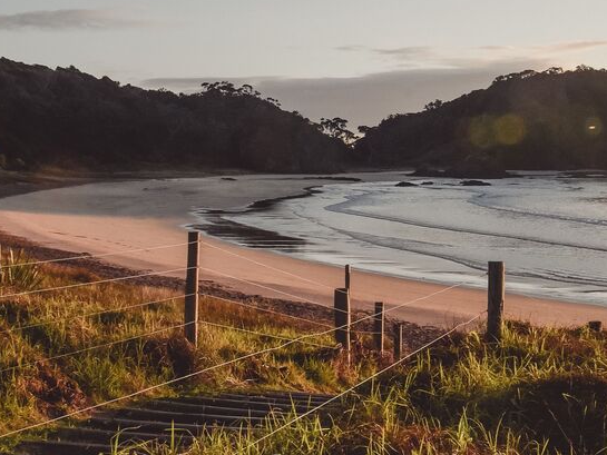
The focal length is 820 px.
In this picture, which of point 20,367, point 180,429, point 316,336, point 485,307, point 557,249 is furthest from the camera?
point 557,249

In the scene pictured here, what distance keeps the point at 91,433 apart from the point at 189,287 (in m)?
2.94

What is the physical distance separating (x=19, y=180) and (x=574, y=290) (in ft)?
229

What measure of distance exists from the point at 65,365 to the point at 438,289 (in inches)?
564

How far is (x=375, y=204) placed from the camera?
63059mm

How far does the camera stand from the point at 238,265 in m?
25.1

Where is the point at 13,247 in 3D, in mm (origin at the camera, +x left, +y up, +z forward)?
(8465, -583, 25288)

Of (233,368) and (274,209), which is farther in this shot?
(274,209)

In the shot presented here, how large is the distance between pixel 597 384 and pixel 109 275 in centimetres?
1474

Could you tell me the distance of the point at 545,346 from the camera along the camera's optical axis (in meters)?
9.16

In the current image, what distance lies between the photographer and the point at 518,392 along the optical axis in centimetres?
674

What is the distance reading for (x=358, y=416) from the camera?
631 centimetres

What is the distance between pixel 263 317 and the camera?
1403 centimetres

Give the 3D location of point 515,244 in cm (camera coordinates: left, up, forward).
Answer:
(-903, -72, 3429)

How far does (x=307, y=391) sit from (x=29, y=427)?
3.73 m

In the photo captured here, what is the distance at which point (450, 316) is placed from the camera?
56.1 ft

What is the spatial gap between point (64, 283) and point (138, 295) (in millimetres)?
1175

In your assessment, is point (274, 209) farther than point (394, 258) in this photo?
Yes

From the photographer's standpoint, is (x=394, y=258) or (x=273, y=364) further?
(x=394, y=258)

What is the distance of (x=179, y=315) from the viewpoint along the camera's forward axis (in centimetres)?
1124

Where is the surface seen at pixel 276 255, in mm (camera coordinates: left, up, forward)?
(883, -952, 28358)

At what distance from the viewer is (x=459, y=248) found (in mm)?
32276

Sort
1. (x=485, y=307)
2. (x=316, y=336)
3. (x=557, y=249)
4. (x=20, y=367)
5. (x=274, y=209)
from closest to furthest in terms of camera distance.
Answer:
(x=20, y=367) < (x=316, y=336) < (x=485, y=307) < (x=557, y=249) < (x=274, y=209)
